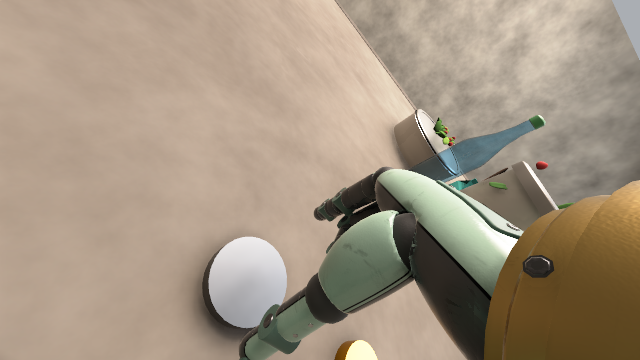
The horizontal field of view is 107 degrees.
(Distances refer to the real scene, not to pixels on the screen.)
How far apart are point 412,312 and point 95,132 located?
0.41 m

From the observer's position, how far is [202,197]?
0.20 meters

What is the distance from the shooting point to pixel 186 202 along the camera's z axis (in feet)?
0.64

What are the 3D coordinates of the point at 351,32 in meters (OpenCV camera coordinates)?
(0.111, -0.520, 0.837)

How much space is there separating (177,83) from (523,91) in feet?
10.03

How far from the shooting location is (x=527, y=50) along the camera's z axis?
214.1 cm

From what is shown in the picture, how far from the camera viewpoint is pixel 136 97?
8.05 inches

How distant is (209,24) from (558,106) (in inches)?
124.41

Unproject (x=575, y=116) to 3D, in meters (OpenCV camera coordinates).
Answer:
(2.442, -0.607, 2.269)

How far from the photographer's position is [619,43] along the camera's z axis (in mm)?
1930

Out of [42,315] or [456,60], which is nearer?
[42,315]

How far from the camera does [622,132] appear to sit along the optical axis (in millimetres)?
2213

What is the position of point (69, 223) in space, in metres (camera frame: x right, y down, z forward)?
(-0.150, 0.026, 0.142)

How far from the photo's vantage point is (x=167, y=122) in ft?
0.70

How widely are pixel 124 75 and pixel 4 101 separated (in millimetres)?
77

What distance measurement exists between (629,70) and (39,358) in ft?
11.35

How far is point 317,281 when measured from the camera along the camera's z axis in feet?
0.29

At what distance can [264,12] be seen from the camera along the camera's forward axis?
443 mm

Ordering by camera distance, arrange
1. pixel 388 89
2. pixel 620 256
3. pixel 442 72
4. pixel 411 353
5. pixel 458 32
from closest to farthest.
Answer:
pixel 620 256 → pixel 411 353 → pixel 388 89 → pixel 458 32 → pixel 442 72

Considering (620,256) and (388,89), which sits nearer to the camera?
(620,256)

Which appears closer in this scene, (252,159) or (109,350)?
(109,350)

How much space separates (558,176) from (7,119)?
3707mm

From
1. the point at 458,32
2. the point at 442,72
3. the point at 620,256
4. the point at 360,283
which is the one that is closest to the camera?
the point at 620,256
